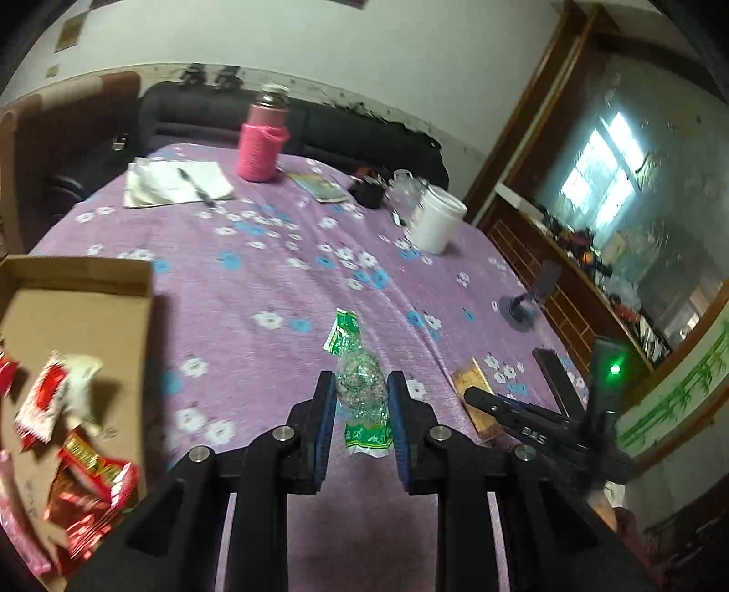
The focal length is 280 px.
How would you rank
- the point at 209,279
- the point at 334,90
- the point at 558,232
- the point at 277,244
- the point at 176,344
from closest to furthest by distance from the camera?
the point at 176,344
the point at 209,279
the point at 277,244
the point at 558,232
the point at 334,90

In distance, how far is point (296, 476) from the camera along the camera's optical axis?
66mm

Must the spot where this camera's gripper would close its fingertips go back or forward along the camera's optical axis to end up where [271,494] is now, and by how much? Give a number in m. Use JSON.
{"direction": "back", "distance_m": 0.076}

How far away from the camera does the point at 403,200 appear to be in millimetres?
621

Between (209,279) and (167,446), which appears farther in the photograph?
(209,279)

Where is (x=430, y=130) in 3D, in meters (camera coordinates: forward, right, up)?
(1.489, 0.437, 1.113)

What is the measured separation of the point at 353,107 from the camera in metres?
1.32

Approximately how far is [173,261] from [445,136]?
1819mm

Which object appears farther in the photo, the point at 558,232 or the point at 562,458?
the point at 558,232

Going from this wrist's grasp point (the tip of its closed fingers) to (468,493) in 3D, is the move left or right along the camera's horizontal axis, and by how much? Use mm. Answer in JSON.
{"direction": "right", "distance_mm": 26}

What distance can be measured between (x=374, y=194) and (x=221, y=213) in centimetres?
31.1

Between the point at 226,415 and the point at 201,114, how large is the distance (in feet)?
4.78

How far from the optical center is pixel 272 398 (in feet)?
0.67

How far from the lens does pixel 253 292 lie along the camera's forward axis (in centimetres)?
27.3

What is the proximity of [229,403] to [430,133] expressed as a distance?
1.84 metres

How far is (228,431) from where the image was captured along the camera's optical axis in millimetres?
170

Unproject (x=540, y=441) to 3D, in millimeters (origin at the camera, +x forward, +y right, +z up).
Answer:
(155, 129, -98)

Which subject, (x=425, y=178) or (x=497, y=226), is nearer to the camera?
(x=497, y=226)

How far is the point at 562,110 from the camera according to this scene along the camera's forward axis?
3.114 ft

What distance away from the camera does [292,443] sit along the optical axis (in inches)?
2.94

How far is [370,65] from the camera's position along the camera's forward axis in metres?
1.15

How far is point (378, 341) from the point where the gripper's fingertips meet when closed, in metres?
0.17

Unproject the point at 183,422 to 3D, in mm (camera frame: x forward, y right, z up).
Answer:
(158, -127, -83)

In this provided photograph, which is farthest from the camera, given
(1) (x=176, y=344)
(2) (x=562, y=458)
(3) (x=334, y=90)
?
(3) (x=334, y=90)

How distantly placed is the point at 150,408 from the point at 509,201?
1.53 m

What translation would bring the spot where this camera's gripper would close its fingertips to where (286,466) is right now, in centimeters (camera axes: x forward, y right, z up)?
(-6.2, -2.1, -1.1)

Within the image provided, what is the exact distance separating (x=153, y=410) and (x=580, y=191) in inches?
71.12
